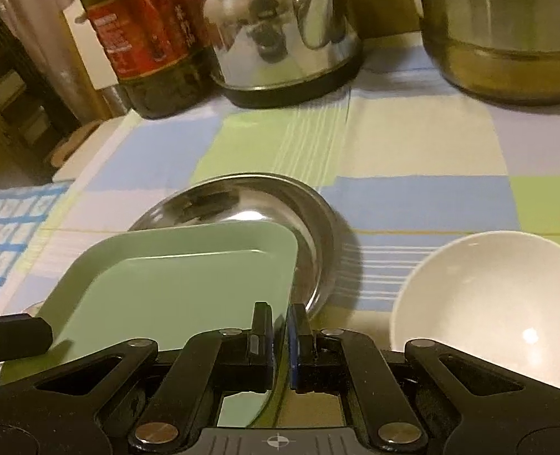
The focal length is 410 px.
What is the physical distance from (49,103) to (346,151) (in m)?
2.250

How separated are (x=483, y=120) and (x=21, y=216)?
1.279 m

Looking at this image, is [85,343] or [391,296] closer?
[85,343]

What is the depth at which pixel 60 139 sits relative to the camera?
6.949ft

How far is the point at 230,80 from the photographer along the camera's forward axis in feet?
1.789

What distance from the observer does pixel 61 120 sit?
2.130m

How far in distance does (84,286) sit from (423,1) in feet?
1.420

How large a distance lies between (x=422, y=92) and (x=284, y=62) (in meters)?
0.176

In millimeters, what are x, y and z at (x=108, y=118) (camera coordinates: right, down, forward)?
(-710, -450, 1582)

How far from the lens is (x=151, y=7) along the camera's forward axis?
0.502 metres

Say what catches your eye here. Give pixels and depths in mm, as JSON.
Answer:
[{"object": "counter", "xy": [556, 164], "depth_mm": 325}, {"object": "white bowl", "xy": [503, 311], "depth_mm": 222}]

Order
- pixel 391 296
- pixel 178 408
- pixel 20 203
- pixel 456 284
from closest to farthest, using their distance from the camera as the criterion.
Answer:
1. pixel 178 408
2. pixel 456 284
3. pixel 391 296
4. pixel 20 203

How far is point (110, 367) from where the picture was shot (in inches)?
3.23

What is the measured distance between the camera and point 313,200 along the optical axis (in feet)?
1.155

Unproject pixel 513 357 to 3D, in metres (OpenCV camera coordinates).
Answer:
(0.138, 0.078, 0.211)

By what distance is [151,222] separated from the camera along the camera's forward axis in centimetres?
39.2

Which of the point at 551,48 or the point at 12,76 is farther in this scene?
the point at 12,76

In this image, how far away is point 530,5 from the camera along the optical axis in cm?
30.2
